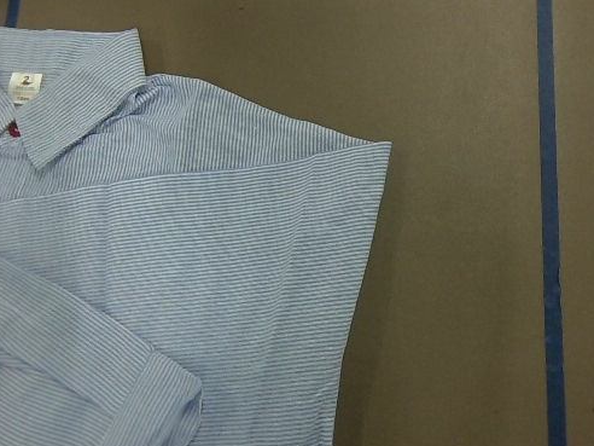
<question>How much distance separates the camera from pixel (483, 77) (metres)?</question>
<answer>0.367 metres</answer>
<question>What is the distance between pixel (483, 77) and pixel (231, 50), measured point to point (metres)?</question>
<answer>0.179 metres</answer>
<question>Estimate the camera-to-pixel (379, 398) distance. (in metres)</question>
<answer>0.336 metres</answer>
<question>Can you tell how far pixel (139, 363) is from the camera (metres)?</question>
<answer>0.363 metres</answer>
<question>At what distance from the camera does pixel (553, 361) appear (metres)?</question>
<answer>0.324 metres</answer>
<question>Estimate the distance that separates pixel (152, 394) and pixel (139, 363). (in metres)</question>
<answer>0.021 metres</answer>
